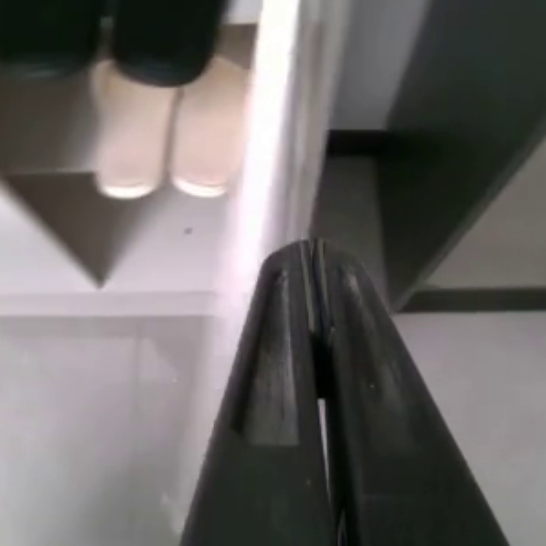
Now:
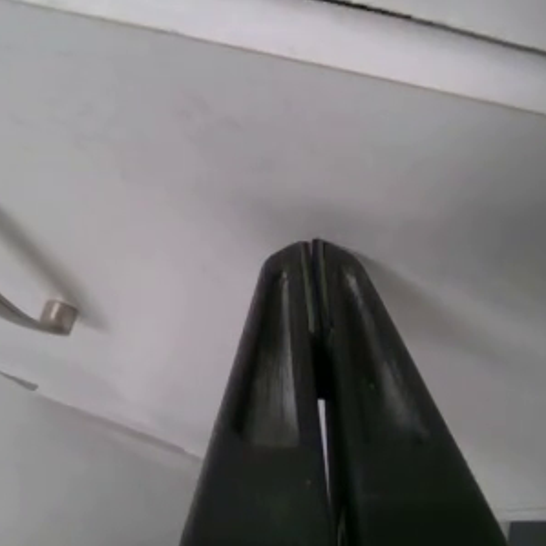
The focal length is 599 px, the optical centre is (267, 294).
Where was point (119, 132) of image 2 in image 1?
out of view
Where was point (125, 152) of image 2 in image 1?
out of view
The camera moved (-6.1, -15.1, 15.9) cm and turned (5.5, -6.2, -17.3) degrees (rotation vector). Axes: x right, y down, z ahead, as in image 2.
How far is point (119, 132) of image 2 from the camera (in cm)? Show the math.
Match in image 1: out of view, so can't triangulate
Estimated depth ≈ 16.9 cm
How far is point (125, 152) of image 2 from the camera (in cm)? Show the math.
Match in image 1: out of view, so can't triangulate
Estimated depth ≈ 17.8 cm
